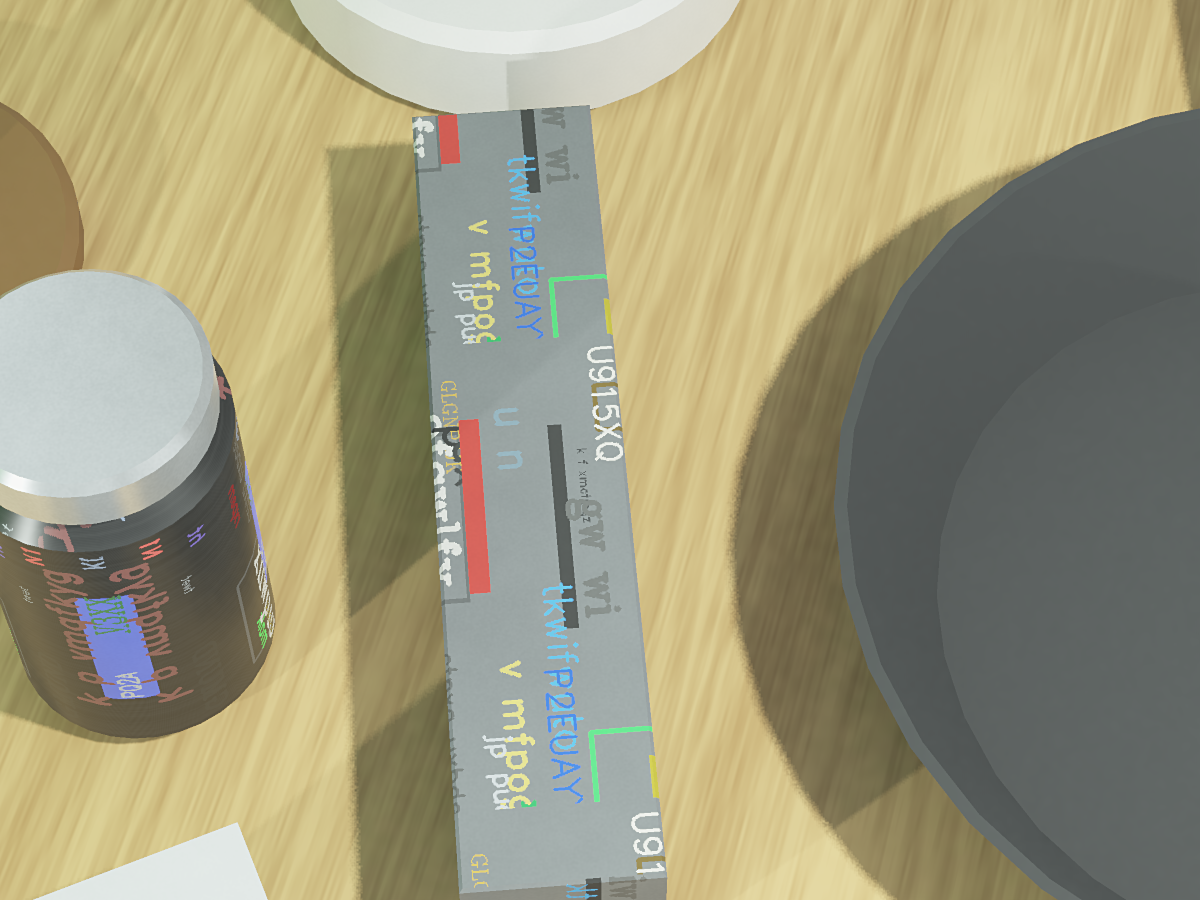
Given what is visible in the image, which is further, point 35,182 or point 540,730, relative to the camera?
point 35,182

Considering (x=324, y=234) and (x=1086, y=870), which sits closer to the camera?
(x=1086, y=870)

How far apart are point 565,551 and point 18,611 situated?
4.80 inches

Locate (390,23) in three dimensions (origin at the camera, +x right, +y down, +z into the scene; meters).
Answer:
(-0.054, -0.109, 0.764)

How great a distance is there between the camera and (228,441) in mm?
626

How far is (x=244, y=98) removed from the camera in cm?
79.2

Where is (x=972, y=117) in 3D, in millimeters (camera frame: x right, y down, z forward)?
(98, -88, 788)

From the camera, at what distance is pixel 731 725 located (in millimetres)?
695

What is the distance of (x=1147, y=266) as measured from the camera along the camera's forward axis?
0.746 metres

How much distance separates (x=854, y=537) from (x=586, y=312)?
8.8 centimetres

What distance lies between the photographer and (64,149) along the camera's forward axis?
784mm

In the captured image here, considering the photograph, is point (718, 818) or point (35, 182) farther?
point (35, 182)

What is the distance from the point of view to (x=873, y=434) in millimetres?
692

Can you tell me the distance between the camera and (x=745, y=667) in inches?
27.67

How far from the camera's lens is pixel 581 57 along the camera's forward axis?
765mm

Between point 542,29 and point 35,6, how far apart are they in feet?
0.485

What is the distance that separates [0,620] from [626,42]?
21.7 centimetres
